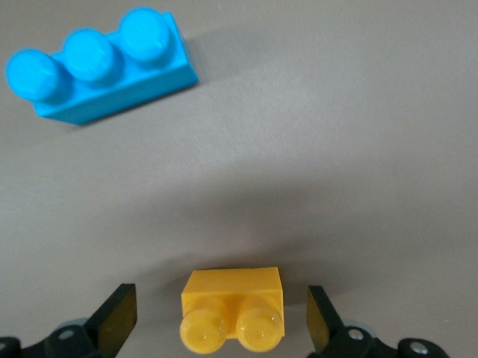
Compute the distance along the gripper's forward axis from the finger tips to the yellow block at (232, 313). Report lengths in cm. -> 1.2 centimeters along the approach axis.
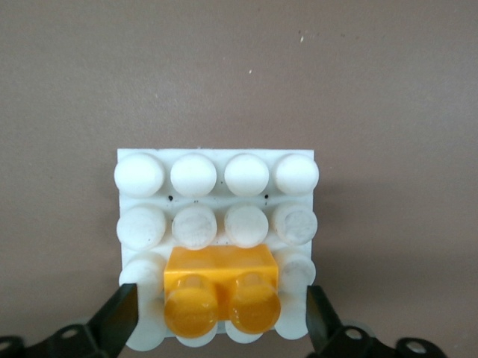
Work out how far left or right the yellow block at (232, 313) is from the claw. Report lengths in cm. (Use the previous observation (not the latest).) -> Should be 0.5 centimeters right.
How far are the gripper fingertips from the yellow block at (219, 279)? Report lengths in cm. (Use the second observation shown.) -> The gap is 1.1 centimeters.
